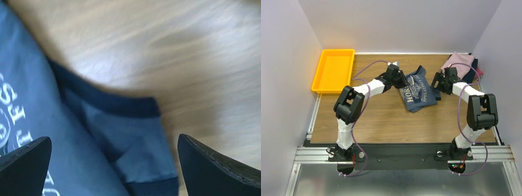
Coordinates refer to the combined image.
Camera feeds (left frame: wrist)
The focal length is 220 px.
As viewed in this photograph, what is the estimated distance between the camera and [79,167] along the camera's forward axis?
0.173 meters

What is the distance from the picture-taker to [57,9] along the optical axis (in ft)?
0.595

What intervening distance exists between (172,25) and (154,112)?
6.6 cm

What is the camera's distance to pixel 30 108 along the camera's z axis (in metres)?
0.175

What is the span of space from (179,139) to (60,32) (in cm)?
12.7

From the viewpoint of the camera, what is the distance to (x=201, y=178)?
107 millimetres

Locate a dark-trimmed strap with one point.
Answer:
[132,139]

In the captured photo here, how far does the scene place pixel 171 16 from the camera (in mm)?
163

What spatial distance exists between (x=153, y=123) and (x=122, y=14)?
87 mm

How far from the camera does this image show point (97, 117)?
18.4cm

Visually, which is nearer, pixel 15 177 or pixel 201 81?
pixel 15 177

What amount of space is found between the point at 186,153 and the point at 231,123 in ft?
0.190

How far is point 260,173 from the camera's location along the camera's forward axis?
0.271 ft

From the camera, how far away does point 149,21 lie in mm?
167

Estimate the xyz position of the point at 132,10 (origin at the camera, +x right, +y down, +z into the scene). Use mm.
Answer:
(1, -65, 169)

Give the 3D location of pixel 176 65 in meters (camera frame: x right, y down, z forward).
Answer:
(0.034, -0.024, 0.169)

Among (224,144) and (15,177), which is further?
(224,144)

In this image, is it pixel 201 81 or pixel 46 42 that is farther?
pixel 46 42
